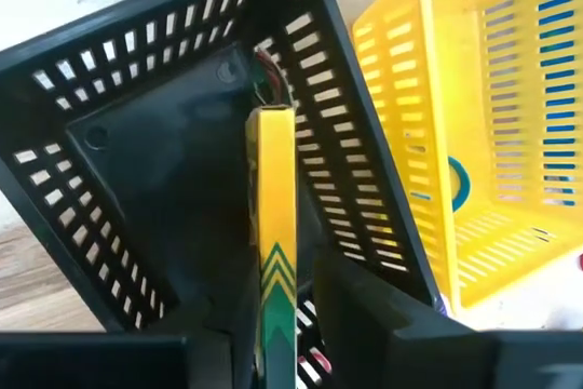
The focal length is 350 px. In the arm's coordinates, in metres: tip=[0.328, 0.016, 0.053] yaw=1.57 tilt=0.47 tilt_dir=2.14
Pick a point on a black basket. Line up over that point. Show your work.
Black basket: pixel (96, 115)
Spot straight below the gripper: (228, 226)
Gap right in the image: about -0.055 m
Gap up in the image: about 0.049 m
Image right, in the arm's axes = (cos(yaw), sin(yaw)) = (cos(1.57), sin(1.57)) = (0.001, 1.000)
Image up, in the arm's axes = (-sin(yaw), cos(yaw)) = (-1.000, 0.001)
Move = gap right * image right + gap up * image up = -0.055 * (0.001, 1.000) + 0.049 * (-1.000, 0.001) = (-0.049, -0.055) m
Goal = tip + move = (0.328, 0.016) + (-0.049, -0.055) = (0.279, -0.039) m
Length of the move = sqrt((-0.049)^2 + (-0.055)^2) = 0.074 m
Lined up before moving (within 0.02 m)? 0.074 >= 0.02, so no
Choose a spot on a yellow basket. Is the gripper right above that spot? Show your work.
Yellow basket: pixel (480, 68)
Spot straight below the gripper: (228, 226)
Gap right in the image: about 0.158 m
Gap up in the image: about 0.085 m
Image right, in the arm's axes = (cos(yaw), sin(yaw)) = (cos(1.57), sin(1.57)) = (0.001, 1.000)
Image up, in the arm's axes = (-sin(yaw), cos(yaw)) = (-1.000, 0.001)
Move = gap right * image right + gap up * image up = 0.158 * (0.001, 1.000) + 0.085 * (-1.000, 0.001) = (-0.085, 0.158) m
Goal = tip + move = (0.328, 0.016) + (-0.085, 0.158) = (0.243, 0.174) m
Length of the move = sqrt((-0.085)^2 + 0.158^2) = 0.179 m
Lined up (within 0.02 m)? 0.179 >= 0.02, so no
